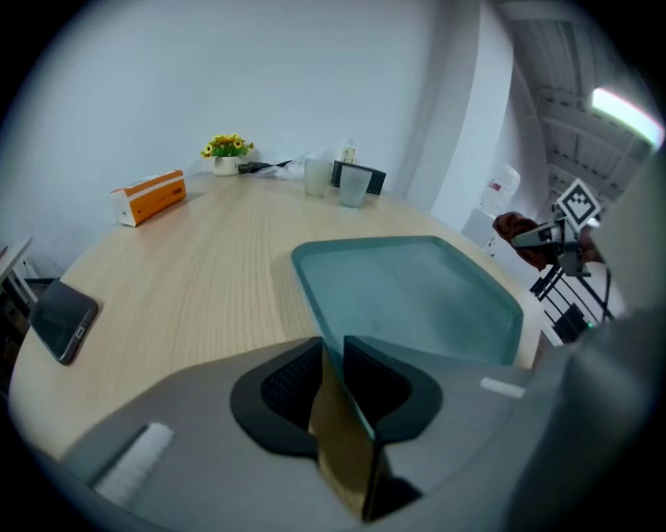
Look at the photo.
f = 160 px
Input: Next: the spot at pixel x=224, y=210 or the spot at pixel x=256, y=183, which is closer to the camera? Use a full sentence.
Output: The spot at pixel x=224, y=210 and the spot at pixel x=256, y=183 differ in depth, and the closer of them is the spot at pixel x=224, y=210.
Input: Okay, the spot at pixel x=212, y=186 versus the spot at pixel x=247, y=143: which one's closer to the camera? Use a full sentence.
Output: Comparing the spot at pixel x=212, y=186 and the spot at pixel x=247, y=143, the smaller distance from the camera belongs to the spot at pixel x=212, y=186.
Input: Depth-wise, how much farther is the spot at pixel x=246, y=224 than the spot at pixel x=462, y=284? Answer in cm. Round it. Use a full sentence.
Output: Subtracting the depth of the spot at pixel x=462, y=284 from that of the spot at pixel x=246, y=224 gives 4 centimetres.
